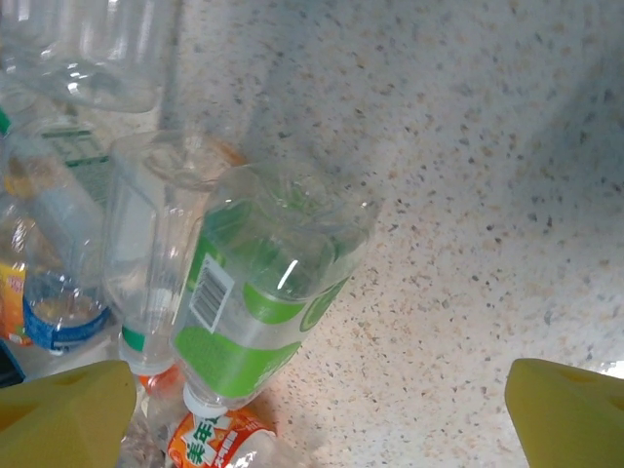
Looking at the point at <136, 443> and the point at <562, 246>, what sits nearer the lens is the point at <562, 246>.
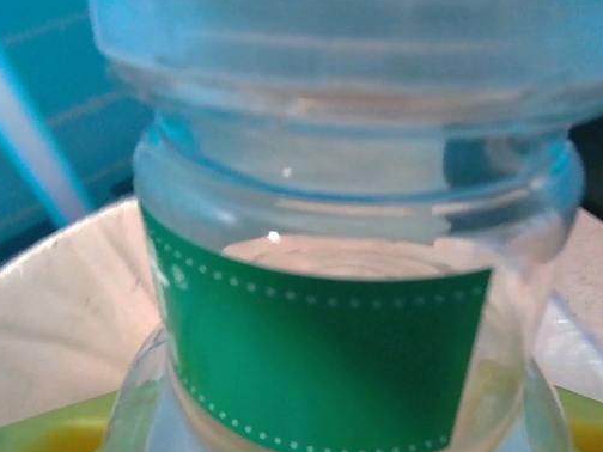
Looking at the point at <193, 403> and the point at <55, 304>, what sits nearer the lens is the point at <193, 403>.
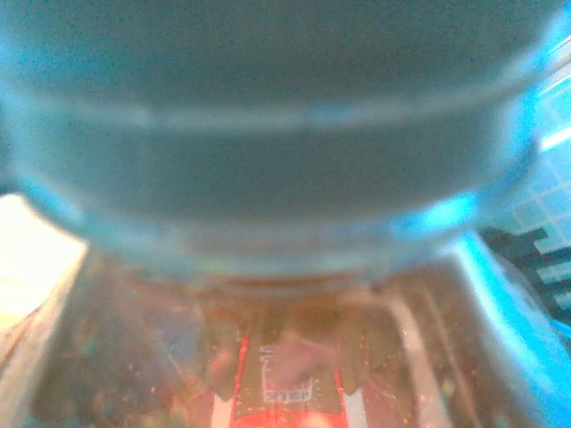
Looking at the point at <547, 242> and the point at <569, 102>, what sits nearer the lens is the point at <569, 102>.
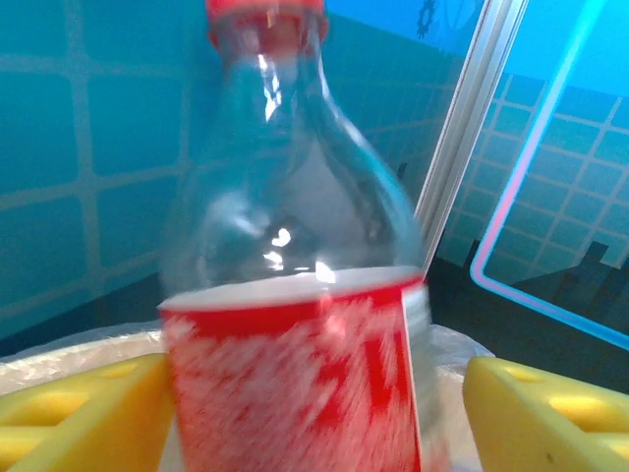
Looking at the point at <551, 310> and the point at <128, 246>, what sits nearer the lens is the point at <128, 246>.
